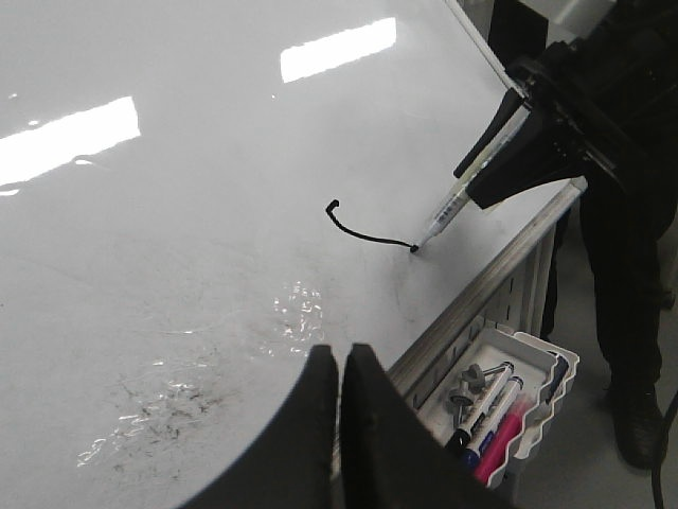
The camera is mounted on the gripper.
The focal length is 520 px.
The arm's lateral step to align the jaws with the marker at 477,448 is 5.1in to the right.
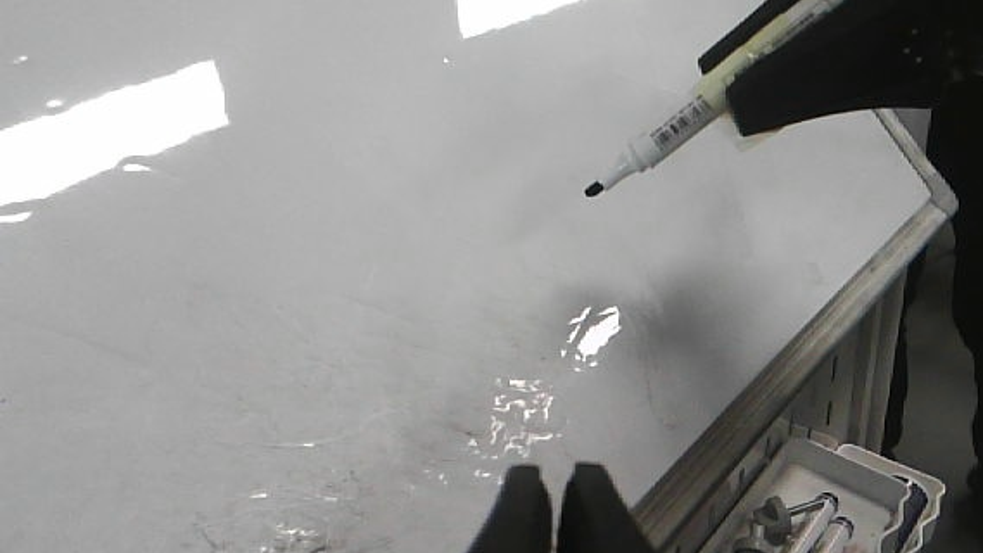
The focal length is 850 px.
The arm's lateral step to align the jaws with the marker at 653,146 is 1.6in to the right.
